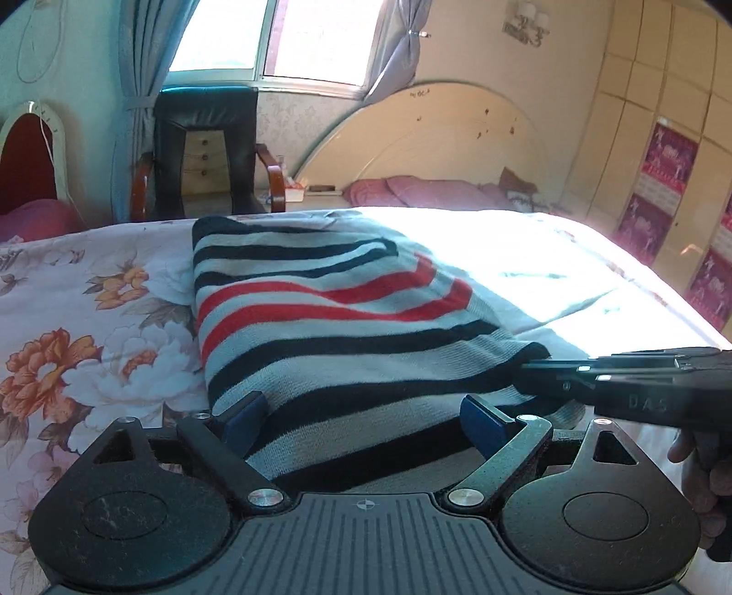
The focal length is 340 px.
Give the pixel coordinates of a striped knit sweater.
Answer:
(339, 330)

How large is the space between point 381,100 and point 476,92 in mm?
607

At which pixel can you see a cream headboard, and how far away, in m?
(435, 137), 1.632 m

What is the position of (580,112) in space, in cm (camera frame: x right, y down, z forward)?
(167.2, -159.6, 192.2)

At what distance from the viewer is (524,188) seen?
206.3 cm

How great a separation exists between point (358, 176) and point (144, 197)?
3.450ft

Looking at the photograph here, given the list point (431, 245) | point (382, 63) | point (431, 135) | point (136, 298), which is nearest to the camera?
point (136, 298)

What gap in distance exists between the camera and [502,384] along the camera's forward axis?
0.202 m

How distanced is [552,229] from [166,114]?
4.510ft

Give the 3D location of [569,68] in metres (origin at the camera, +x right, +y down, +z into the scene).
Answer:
(1.454, -1.781, 1.634)

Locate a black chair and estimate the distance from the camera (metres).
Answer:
[206, 151], 1.160 metres

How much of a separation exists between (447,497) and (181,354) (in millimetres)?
221

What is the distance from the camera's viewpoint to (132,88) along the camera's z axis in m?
0.845

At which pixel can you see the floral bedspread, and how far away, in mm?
(82,347), 197 mm

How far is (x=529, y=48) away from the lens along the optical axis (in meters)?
1.447

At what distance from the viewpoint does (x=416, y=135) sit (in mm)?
1590

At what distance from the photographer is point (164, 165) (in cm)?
109.5

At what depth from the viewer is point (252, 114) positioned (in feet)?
3.861

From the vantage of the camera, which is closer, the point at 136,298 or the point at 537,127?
the point at 136,298

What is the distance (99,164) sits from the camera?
1033 mm

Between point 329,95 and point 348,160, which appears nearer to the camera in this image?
point 329,95
